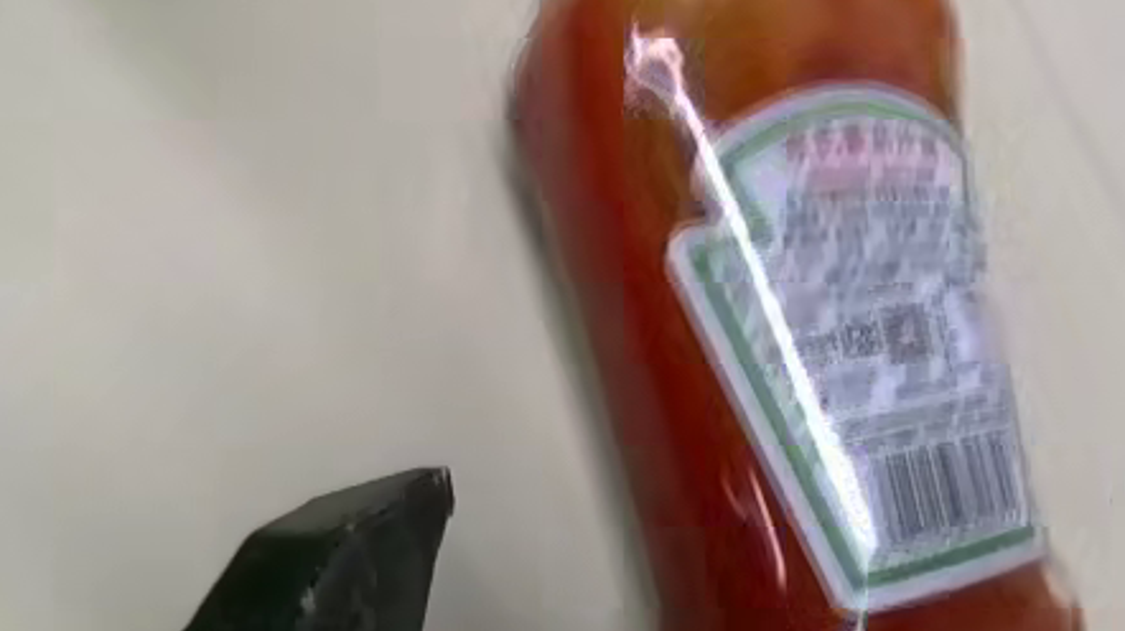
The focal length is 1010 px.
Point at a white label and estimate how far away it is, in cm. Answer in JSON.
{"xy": [833, 278], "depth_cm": 12.5}
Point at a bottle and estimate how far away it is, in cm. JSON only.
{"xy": [736, 113], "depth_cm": 12.7}
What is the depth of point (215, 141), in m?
0.135
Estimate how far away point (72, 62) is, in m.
0.129
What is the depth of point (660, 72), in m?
0.129
